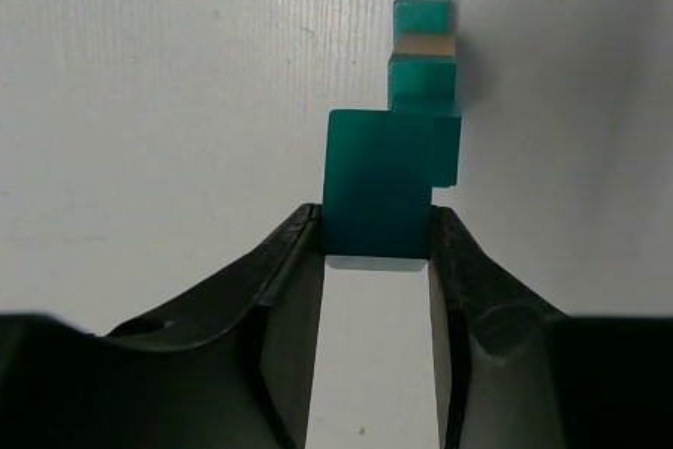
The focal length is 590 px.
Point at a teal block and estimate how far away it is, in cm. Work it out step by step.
Position in the image: (377, 169)
Edges: (374, 254), (381, 111)
Apparent size = √((381 − 374)² + (254 − 111)²) = 143 px
Real size ≈ 3.5 cm
Distance from the camera = focal length × real size ÷ apparent size = 590 × 3.5 ÷ 143 = 14.4 cm
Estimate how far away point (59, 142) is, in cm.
33.8
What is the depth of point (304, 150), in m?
0.326
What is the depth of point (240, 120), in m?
0.323
